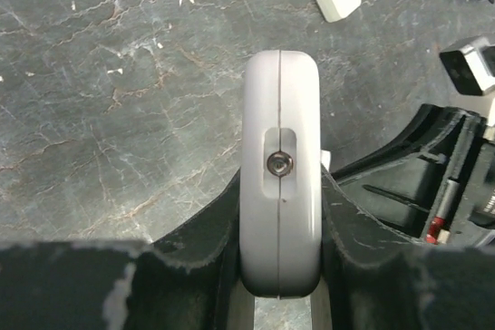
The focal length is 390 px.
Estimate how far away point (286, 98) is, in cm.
8.3
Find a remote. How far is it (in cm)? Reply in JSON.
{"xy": [281, 120], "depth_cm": 8.2}
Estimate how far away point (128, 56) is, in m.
0.241
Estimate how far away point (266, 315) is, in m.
0.055
